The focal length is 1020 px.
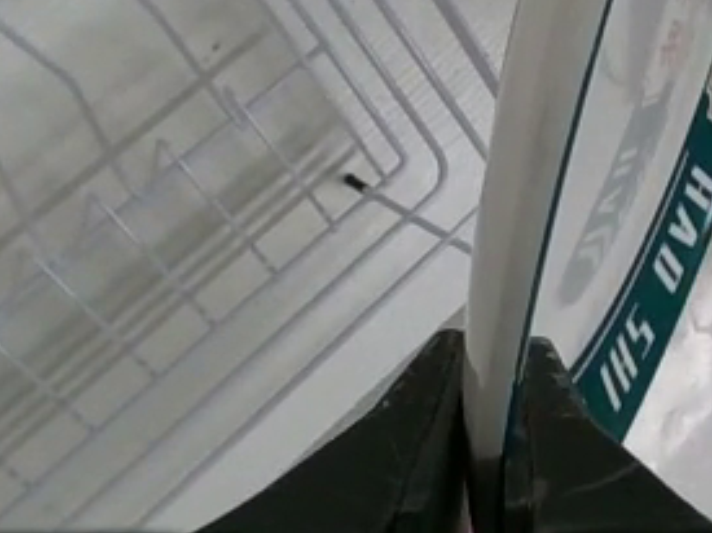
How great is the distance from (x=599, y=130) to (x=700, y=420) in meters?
0.439

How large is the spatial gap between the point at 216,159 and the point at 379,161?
0.234ft

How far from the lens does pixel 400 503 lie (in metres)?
0.086

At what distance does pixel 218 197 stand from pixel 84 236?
5.3 cm

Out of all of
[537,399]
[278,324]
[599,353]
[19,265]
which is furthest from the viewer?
[278,324]

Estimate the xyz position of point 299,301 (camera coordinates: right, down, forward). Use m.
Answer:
(-0.023, 0.015, 0.450)

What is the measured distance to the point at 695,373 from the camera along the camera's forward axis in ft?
1.825

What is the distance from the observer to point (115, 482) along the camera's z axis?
0.438 m

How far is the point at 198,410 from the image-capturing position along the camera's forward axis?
44.0 centimetres

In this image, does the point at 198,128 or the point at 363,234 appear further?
the point at 363,234

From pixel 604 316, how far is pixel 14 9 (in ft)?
0.862

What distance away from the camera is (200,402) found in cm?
43.9

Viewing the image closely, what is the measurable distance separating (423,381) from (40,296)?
310 millimetres

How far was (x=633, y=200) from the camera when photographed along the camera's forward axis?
197 millimetres

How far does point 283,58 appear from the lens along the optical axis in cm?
41.7

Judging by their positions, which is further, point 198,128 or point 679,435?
point 679,435

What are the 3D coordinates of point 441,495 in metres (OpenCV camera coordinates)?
(0.008, 0.021, 0.094)

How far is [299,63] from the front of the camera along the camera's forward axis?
418 millimetres

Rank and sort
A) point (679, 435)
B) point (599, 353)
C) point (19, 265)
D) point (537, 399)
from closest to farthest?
1. point (537, 399)
2. point (599, 353)
3. point (19, 265)
4. point (679, 435)

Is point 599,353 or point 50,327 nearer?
point 599,353

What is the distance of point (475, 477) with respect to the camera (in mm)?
122

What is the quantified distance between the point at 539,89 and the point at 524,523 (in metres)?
0.057

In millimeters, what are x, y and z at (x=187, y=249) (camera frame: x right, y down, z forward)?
(-66, -7, 423)
